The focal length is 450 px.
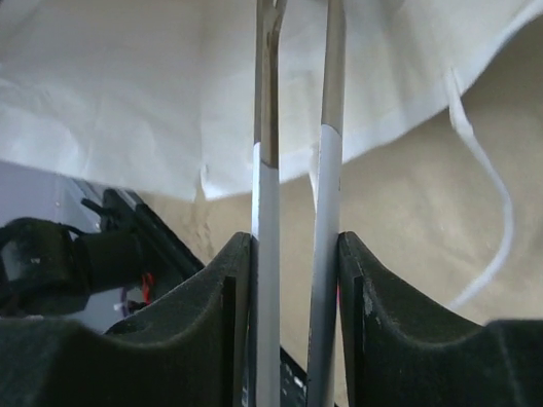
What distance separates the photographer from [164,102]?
24.1 centimetres

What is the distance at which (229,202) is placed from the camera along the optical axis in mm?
373

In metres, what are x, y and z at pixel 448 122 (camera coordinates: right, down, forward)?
(0.089, -0.040, 0.216)

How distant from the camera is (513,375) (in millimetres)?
32

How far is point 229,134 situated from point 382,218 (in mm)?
99

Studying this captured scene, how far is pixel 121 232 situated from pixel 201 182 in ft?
0.907

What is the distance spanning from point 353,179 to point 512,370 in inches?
9.46

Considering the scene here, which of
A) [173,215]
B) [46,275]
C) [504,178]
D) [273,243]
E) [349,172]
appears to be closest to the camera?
[273,243]

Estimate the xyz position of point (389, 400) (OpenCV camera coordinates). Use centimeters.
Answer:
(1.7, 2.8, 6.2)

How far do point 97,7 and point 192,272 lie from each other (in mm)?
256

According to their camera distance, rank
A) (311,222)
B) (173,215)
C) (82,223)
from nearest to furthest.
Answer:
(311,222), (173,215), (82,223)

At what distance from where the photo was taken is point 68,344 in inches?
1.45

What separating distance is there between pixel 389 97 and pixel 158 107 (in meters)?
0.120

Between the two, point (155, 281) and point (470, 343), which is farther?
point (155, 281)

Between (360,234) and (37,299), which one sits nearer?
(360,234)

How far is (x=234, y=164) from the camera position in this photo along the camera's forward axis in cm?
23.6

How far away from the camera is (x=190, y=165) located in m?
0.236

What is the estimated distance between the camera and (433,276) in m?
0.235

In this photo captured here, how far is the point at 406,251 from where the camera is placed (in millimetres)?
246

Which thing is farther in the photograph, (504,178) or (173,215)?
(173,215)

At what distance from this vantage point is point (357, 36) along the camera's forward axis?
23.3cm

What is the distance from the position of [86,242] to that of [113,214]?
0.087 m

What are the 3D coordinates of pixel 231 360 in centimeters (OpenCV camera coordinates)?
(-0.8, 3.3, 9.4)
